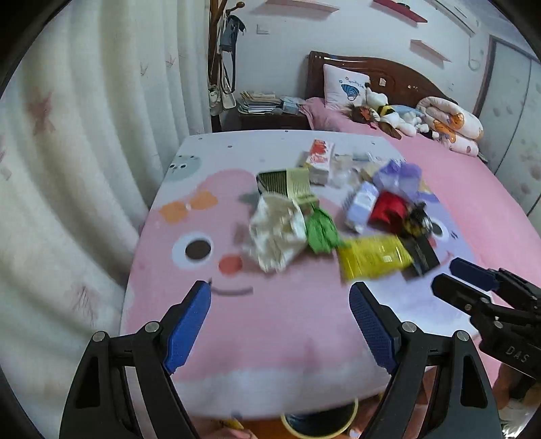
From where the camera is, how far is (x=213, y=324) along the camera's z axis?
0.716 ft

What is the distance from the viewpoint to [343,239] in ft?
1.021

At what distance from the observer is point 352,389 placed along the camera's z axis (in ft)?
0.566

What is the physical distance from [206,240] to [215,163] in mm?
220

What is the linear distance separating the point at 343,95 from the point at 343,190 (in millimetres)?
1174

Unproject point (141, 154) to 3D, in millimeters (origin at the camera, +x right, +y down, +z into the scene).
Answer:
(-306, -168, 364)

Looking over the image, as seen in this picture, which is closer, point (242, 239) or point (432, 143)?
point (242, 239)

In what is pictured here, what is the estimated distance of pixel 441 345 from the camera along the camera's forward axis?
0.054 m

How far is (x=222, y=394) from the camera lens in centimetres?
16.4

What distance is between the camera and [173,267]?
262 mm

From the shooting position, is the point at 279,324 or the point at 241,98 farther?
the point at 241,98

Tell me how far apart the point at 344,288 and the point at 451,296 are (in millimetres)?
164

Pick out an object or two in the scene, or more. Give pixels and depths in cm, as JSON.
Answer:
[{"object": "yellow packet", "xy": [373, 257], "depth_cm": 26.9}, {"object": "crumpled white bag", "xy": [275, 230], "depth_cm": 25.2}, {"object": "green wrapper", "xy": [322, 232], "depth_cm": 28.5}, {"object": "red wrapper", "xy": [388, 207], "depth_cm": 32.3}]

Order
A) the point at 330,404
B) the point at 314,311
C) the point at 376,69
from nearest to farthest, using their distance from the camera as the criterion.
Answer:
1. the point at 330,404
2. the point at 314,311
3. the point at 376,69

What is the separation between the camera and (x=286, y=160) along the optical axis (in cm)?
45.5

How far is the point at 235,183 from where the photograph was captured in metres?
0.390

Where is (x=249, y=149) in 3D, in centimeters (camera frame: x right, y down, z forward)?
(-7.5, -19.8, 48.4)

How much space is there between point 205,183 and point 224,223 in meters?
0.122
